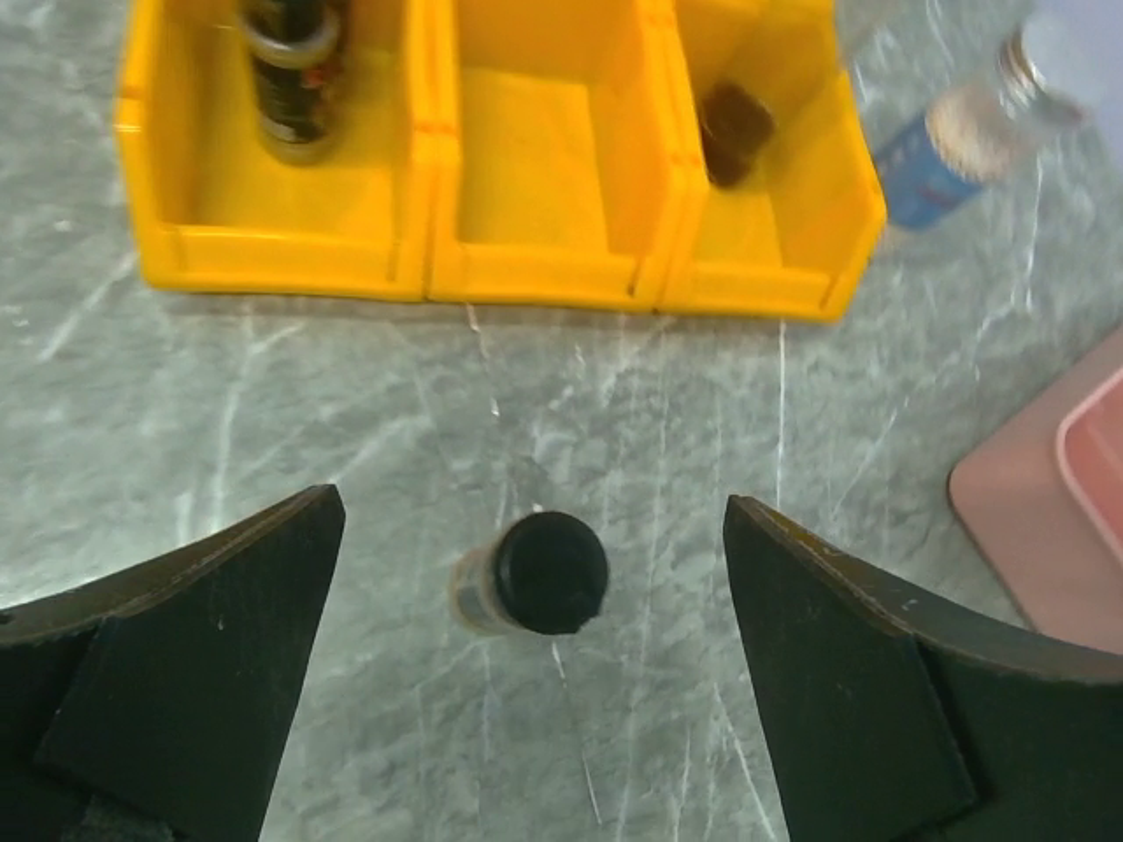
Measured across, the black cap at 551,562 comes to 3.8 centimeters.
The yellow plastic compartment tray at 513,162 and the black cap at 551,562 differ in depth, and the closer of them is the black cap.
